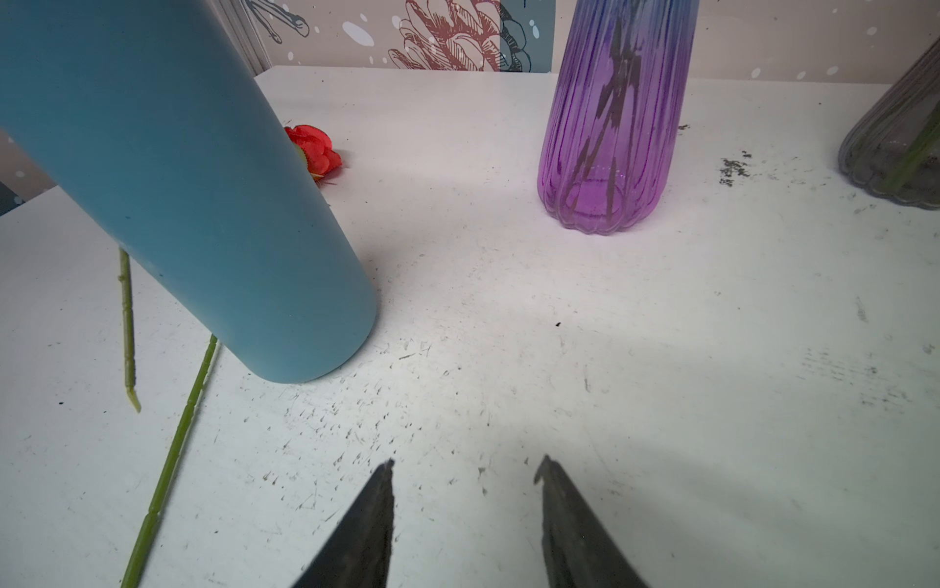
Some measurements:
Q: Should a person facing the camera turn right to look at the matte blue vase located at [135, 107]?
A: yes
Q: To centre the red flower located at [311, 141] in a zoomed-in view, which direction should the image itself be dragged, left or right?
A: right
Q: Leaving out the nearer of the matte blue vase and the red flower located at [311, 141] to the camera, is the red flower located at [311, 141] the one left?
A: yes
